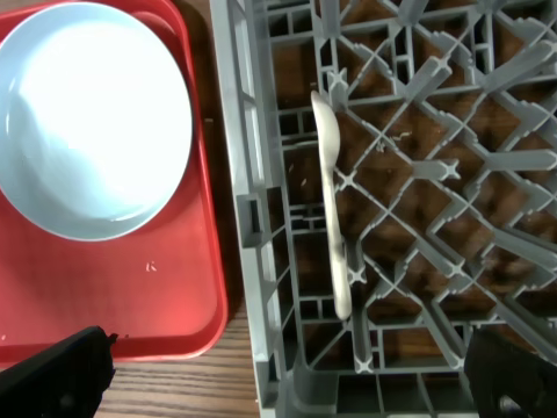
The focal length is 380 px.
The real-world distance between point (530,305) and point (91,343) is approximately 0.291 metres.
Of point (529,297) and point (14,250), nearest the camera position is point (529,297).
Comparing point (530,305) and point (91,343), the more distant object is point (530,305).
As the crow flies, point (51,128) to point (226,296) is 0.208 metres.
